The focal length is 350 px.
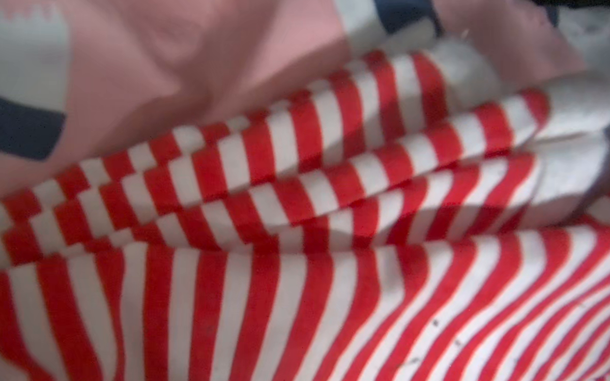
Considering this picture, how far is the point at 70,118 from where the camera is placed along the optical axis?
0.267ft

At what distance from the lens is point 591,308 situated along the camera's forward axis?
115 millimetres

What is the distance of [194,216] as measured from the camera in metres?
0.084

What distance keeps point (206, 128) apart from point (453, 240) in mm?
68

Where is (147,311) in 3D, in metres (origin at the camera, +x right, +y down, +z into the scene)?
(-0.036, 0.026, 0.072)

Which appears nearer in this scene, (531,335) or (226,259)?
(226,259)

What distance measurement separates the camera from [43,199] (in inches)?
2.88

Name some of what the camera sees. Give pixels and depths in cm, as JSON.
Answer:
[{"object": "striped cloth", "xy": [334, 314], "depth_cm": 8.5}]

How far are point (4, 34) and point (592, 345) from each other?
0.183 metres

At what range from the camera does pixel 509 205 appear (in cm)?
10.3

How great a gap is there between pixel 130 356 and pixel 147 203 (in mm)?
35

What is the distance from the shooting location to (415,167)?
9.5cm

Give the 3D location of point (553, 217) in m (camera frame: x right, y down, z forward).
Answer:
(0.063, 0.008, 0.109)

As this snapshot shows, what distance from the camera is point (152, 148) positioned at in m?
0.085

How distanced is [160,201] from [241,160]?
0.075 feet

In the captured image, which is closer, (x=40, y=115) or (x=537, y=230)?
(x=40, y=115)

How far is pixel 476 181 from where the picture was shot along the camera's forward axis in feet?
0.324
